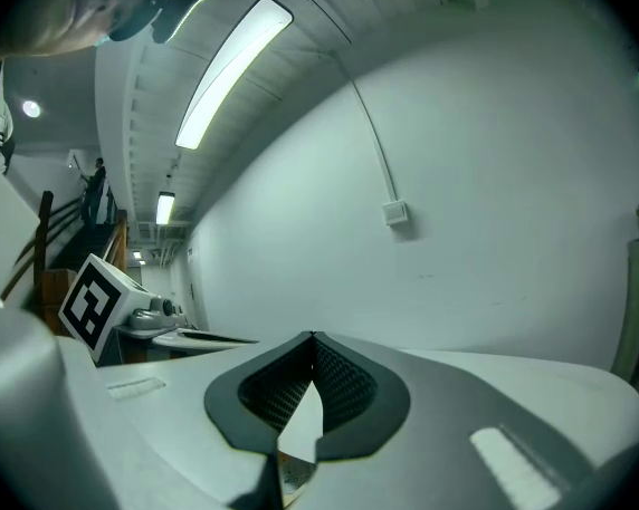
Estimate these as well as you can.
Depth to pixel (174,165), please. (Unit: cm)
148.6 cm.

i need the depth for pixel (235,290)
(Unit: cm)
158.4 cm.

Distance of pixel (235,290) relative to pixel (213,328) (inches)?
48.4 in.

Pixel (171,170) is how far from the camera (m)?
1.533 m.

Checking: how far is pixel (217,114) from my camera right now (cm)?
107.2 cm.

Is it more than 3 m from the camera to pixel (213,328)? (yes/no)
No.

